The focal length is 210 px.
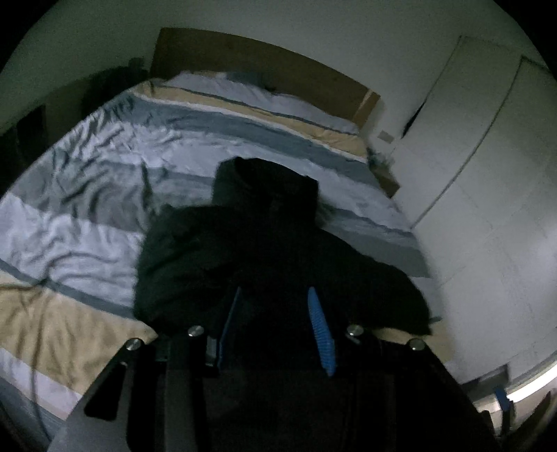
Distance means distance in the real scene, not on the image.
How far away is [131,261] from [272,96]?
1378mm

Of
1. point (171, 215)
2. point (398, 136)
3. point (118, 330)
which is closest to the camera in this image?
point (118, 330)

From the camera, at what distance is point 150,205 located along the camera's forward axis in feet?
1.61

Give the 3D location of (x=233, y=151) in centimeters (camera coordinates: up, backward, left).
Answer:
(33.1, -80.5, 17.3)

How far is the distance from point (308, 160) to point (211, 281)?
2.775 feet

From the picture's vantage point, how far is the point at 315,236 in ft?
1.91

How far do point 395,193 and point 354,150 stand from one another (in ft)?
2.45

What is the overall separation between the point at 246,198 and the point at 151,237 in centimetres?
27.3

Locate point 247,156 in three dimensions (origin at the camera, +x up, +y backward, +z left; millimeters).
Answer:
(310, -819, 116)

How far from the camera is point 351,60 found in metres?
1.21

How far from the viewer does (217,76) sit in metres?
1.19

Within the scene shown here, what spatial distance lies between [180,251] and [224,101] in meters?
1.19

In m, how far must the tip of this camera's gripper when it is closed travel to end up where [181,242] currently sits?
0.30

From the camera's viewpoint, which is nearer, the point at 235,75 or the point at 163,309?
the point at 163,309

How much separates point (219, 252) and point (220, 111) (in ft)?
3.32

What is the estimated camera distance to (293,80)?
133.6 centimetres

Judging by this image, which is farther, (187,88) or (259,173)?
(187,88)

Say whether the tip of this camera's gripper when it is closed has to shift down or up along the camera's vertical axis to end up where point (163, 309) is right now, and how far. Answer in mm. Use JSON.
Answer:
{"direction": "down", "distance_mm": 82}

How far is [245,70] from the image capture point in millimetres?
1251

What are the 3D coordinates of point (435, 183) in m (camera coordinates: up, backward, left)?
(0.407, -1.344, -1.271)

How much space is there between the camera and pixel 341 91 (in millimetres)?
1401

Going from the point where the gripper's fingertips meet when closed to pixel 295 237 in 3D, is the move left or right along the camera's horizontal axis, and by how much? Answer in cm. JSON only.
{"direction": "right", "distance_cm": 4.7}

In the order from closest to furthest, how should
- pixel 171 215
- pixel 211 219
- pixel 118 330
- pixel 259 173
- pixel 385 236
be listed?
pixel 118 330
pixel 171 215
pixel 211 219
pixel 259 173
pixel 385 236

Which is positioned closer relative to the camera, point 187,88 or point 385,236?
point 385,236

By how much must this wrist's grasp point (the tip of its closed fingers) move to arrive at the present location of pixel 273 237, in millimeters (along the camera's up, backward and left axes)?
(26, -399, 7)

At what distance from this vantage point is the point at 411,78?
1256mm

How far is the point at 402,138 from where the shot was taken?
1.73 meters
